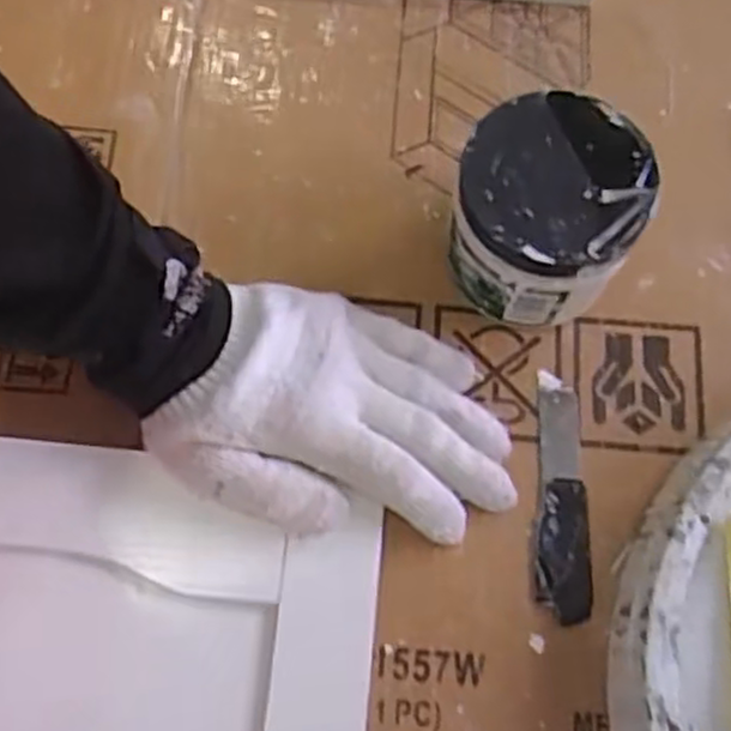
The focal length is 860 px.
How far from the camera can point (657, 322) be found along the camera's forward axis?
16.13 inches

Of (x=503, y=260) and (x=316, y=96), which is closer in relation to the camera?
(x=503, y=260)

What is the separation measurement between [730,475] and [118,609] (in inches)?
10.32

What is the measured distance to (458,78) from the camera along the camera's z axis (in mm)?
450

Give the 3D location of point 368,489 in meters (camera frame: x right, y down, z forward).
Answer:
(0.001, 0.052, 0.363)

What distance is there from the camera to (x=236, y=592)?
0.365 metres

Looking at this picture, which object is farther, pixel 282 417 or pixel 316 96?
pixel 316 96

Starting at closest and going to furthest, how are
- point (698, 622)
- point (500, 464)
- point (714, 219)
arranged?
point (698, 622) → point (500, 464) → point (714, 219)

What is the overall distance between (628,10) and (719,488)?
26.3cm

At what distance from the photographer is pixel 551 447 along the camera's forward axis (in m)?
0.395

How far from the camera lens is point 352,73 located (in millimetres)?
456

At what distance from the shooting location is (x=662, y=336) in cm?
40.8

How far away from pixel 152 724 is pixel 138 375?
13.9cm

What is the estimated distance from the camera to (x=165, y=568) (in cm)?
36.9

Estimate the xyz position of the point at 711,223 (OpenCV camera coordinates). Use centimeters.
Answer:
(17.2, -7.1, 42.5)

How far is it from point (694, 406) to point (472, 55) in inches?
8.46

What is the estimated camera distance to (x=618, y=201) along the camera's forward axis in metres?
0.347

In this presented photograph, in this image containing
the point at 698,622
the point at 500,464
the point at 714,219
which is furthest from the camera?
the point at 714,219

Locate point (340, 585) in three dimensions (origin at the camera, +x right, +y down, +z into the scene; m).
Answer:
(-0.010, 0.093, 0.369)

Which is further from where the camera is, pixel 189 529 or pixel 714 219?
pixel 714 219

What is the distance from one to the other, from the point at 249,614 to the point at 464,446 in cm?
11.4

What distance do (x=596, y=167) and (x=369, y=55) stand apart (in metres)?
0.163

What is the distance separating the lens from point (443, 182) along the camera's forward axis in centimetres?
43.3
